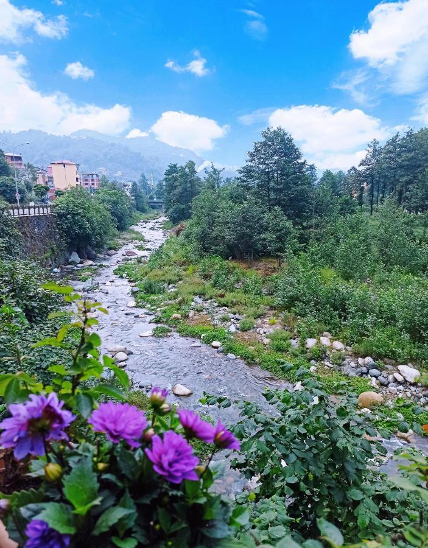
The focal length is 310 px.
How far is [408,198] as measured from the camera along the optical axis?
21953 millimetres

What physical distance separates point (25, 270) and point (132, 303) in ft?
15.1

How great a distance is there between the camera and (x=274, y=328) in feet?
24.6

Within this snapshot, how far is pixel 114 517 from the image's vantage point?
0.60m

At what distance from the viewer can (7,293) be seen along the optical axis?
463cm

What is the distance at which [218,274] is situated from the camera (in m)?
10.9

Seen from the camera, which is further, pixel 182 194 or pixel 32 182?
pixel 32 182

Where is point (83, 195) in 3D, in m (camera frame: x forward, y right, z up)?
(20.98, -8.95, 5.35)

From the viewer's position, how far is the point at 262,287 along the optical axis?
971 centimetres

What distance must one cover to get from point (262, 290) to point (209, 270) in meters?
2.91

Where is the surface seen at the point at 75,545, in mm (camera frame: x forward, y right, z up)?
(627, -284, -556)

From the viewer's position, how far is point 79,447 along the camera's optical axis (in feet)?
2.71

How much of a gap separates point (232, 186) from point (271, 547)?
19.0 meters

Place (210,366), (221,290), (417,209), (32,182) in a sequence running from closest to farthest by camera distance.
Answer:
1. (210,366)
2. (221,290)
3. (417,209)
4. (32,182)

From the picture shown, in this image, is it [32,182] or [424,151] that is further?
[32,182]

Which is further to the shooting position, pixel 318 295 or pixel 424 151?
pixel 424 151

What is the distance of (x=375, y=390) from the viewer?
518 cm

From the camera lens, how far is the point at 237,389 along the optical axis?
545 centimetres

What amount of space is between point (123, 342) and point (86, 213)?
38.2 feet

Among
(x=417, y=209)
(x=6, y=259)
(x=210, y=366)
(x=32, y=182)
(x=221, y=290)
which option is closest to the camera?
(x=210, y=366)

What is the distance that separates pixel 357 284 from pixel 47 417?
8.88 m

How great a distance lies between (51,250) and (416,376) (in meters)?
14.2

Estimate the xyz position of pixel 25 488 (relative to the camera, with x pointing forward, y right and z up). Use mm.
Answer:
(1247, -767, -872)
